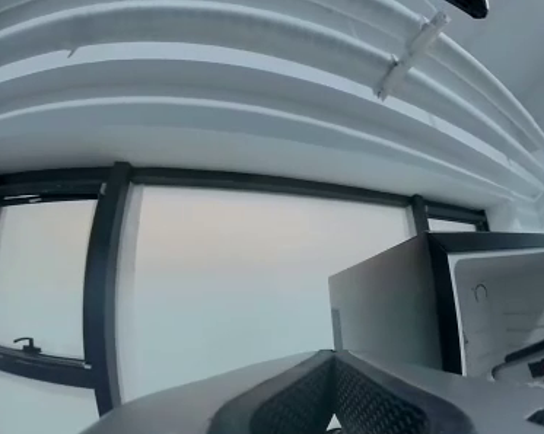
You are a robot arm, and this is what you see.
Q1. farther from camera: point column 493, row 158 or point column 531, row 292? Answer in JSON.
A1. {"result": "point column 493, row 158"}

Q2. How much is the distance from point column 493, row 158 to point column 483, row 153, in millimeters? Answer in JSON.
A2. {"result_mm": 127}

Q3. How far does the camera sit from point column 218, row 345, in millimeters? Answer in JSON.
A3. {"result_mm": 820}

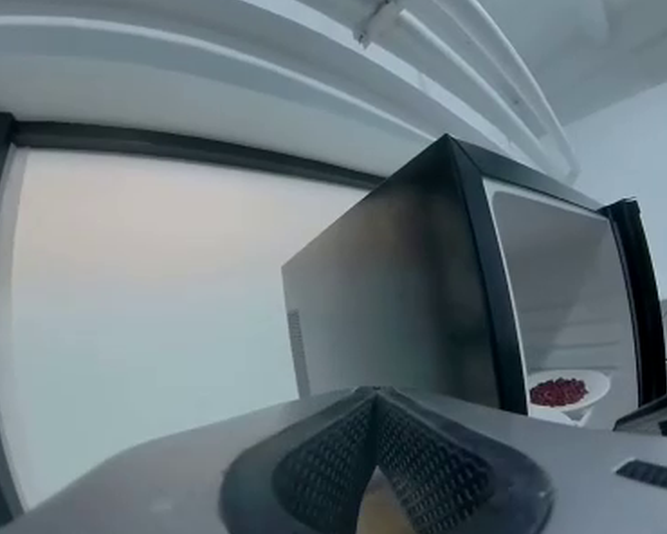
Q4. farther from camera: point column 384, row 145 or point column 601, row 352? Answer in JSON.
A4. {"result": "point column 384, row 145"}

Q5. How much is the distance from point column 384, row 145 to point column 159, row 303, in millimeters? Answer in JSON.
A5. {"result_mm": 1016}

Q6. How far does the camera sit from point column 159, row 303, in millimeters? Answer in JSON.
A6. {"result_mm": 746}

